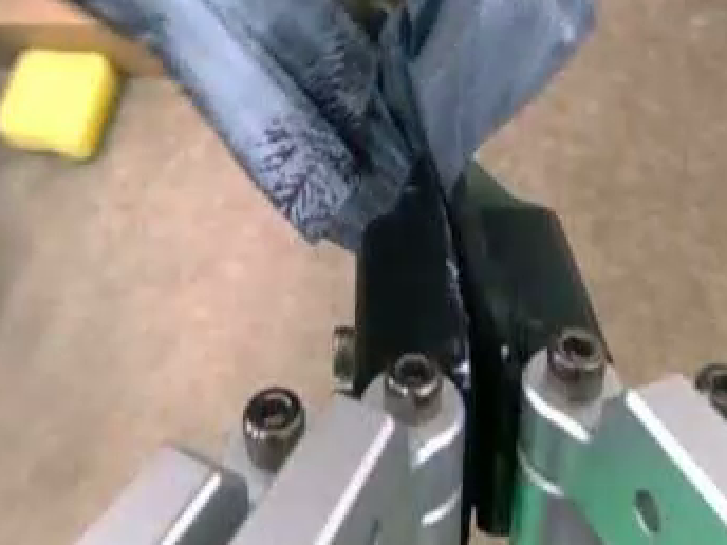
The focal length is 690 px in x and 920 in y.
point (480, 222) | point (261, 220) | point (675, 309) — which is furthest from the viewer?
point (261, 220)

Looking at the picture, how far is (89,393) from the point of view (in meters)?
0.520

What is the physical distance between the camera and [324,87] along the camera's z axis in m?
0.129

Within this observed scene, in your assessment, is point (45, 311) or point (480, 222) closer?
point (480, 222)

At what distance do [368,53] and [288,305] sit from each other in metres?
0.351

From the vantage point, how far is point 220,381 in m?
0.477

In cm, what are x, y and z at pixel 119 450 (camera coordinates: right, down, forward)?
(-17.2, 9.4, 49.5)

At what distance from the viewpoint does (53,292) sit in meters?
0.563

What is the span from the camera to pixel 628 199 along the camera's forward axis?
40.7 centimetres

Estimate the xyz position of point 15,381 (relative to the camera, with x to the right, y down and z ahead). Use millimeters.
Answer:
(-275, 64, 551)

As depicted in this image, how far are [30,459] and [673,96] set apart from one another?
49.1cm

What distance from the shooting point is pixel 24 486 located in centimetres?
51.9

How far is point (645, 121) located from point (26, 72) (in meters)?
0.520

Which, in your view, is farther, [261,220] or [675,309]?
[261,220]

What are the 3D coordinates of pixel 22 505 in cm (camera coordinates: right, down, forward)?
(-25.0, 12.7, 51.5)

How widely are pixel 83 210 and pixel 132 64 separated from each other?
104 mm

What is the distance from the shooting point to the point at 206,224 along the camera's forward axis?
52.1cm

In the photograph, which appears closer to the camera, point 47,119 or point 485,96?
point 485,96

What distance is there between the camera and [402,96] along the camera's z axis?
12.5cm

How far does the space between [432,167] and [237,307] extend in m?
0.377

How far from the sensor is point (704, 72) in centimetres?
41.1

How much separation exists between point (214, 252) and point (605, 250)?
27.5 cm

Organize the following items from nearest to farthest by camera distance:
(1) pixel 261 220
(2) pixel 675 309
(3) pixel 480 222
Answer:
(3) pixel 480 222
(2) pixel 675 309
(1) pixel 261 220
